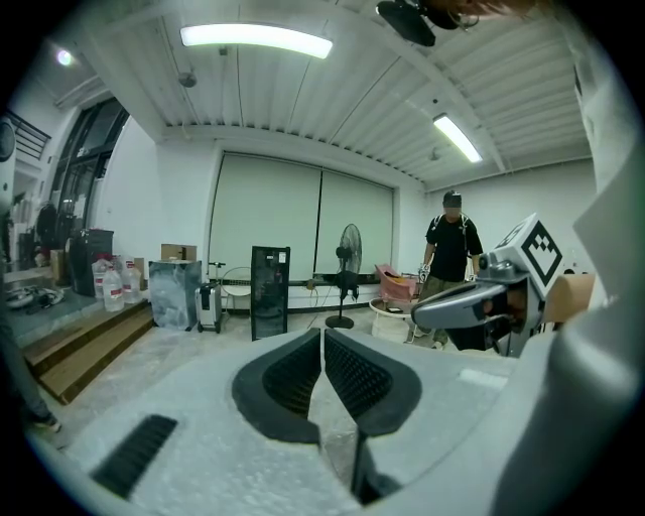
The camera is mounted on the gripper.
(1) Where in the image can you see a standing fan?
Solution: (x=350, y=252)
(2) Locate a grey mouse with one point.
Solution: I can't spot any grey mouse.
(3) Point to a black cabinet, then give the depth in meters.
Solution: (x=270, y=292), 1.50 meters
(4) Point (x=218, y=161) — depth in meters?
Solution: ~1.92 meters
